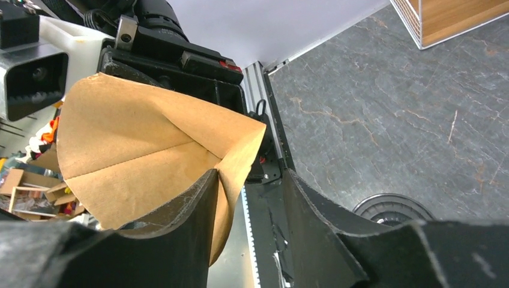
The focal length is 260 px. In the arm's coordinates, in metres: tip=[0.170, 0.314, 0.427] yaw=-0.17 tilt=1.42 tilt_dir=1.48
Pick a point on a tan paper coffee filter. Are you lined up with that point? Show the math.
Tan paper coffee filter: pixel (145, 136)
Spot straight below the gripper: (249, 175)
Gap right in the image ≈ -0.055 m
Gap up in the image ≈ 0.026 m
Image right, in the arm's axes = (cos(yaw), sin(yaw)) = (cos(-0.17), sin(-0.17)) = (0.986, -0.169)
Image up, in the arm's axes = (-sin(yaw), cos(yaw)) = (0.169, 0.986)
Move = gap right * image right + gap up * image up = -0.055 * (0.986, -0.169) + 0.026 * (0.169, 0.986) = (-0.050, 0.035) m
Goal = tip + move = (0.170, 0.314) + (-0.050, 0.035) = (0.120, 0.349) m
Length of the move = sqrt((-0.050)^2 + 0.035^2) = 0.061 m
Lined up (within 0.02 m)? 0.061 >= 0.02, so no
